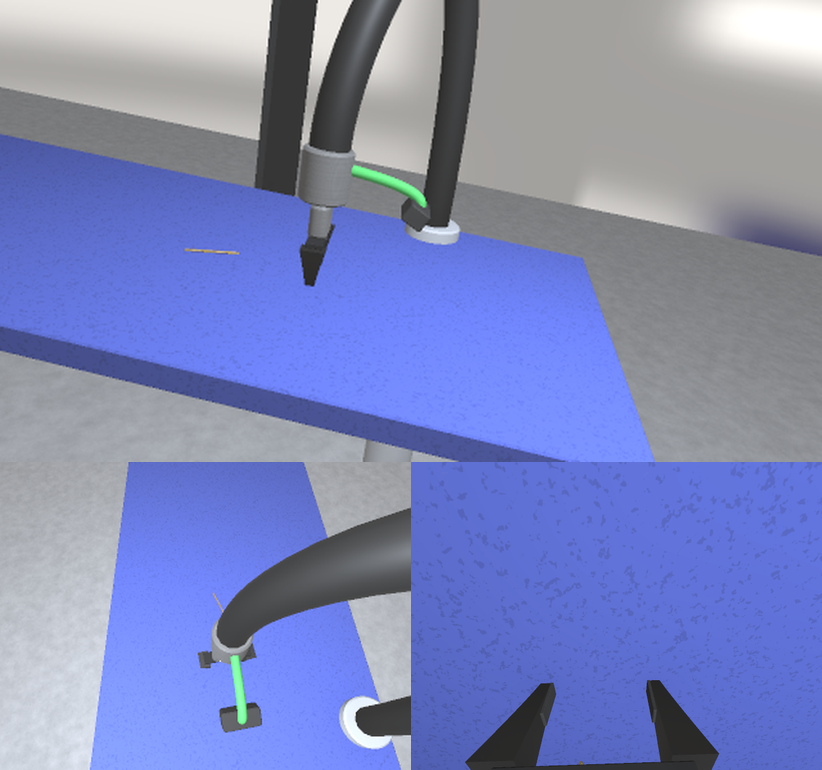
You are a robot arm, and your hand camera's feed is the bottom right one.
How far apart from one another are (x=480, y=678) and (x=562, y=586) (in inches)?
3.61

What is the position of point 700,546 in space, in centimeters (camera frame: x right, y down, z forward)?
(4.0, -3.3, 9.1)

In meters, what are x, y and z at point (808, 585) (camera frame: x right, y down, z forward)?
(0.104, -0.016, 0.102)

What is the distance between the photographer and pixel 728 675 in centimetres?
13.2

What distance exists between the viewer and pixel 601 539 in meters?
0.088

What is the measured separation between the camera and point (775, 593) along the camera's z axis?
104 mm

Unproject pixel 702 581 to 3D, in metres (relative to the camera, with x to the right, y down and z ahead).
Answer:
(0.045, -0.018, 0.099)

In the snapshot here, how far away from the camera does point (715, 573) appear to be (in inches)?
3.83

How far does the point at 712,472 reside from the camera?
0.253 feet

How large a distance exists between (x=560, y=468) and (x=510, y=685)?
13.1cm

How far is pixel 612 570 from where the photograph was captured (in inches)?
3.75

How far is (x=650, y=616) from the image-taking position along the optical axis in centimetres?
10.8

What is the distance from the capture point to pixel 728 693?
141mm

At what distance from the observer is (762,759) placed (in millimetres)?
190
